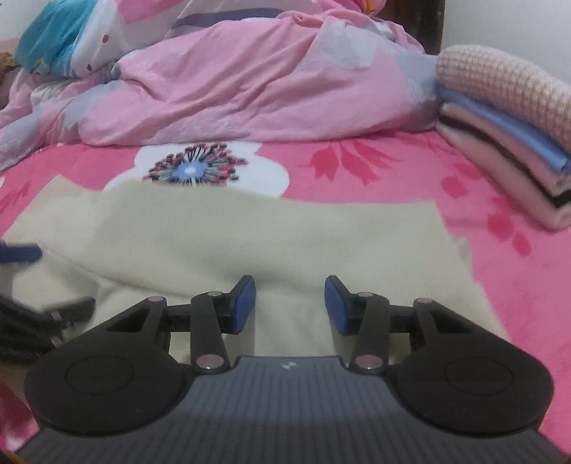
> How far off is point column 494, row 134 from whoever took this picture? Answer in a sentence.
Point column 494, row 134 sits about 0.276 m away.
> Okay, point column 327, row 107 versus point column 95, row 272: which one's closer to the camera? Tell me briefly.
Point column 95, row 272.
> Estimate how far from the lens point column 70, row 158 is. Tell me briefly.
Close to 0.384 m.
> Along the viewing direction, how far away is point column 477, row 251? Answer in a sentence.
The camera is 0.213 m from point column 477, row 251.
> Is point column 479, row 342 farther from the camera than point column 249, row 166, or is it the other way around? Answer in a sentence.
Point column 249, row 166 is deeper.
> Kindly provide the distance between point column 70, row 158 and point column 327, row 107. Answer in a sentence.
The distance is about 0.480 m.
